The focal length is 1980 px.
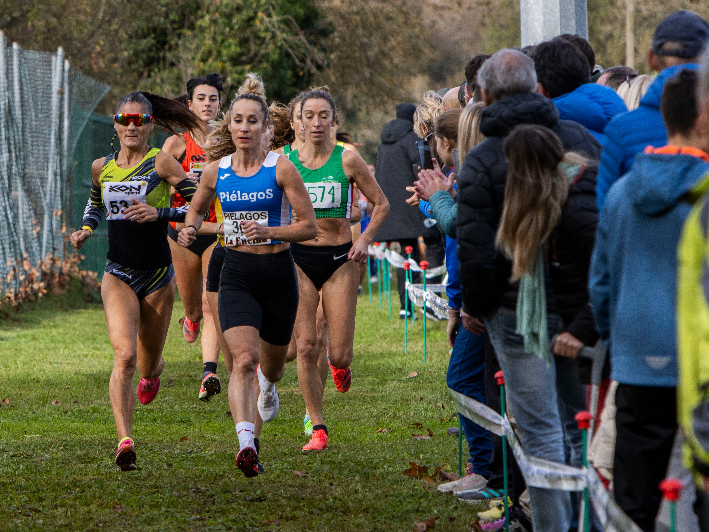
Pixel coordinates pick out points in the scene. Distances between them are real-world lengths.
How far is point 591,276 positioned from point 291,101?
8175mm

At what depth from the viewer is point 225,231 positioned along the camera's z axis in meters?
11.8

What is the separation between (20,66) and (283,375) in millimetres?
12765

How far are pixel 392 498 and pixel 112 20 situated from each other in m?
43.2

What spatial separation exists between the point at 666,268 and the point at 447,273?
576cm

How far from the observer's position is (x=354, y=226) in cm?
2041

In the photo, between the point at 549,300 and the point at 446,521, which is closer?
the point at 549,300

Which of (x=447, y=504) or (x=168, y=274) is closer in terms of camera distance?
(x=447, y=504)

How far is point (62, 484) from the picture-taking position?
36.7 ft

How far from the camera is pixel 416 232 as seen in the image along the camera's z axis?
27.0 metres

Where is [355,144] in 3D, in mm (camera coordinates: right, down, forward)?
(9, -1029, 16816)

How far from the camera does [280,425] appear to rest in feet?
48.9

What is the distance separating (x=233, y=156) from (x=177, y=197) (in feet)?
18.8

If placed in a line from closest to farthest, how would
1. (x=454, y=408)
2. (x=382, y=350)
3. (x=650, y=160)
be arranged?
(x=650, y=160), (x=454, y=408), (x=382, y=350)

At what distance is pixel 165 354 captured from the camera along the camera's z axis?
2203 centimetres

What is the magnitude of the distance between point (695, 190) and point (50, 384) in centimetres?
1357

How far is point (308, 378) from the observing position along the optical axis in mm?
13403

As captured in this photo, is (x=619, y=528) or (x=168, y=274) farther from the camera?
(x=168, y=274)

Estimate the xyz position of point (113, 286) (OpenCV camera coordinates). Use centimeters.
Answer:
(-151, 13, 1236)

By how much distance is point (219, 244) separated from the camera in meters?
12.2

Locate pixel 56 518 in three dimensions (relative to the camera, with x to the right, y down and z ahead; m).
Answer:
(-1.50, 1.27, 9.94)

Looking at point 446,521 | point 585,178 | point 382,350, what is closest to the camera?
point 585,178

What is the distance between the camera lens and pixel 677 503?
20.0 feet
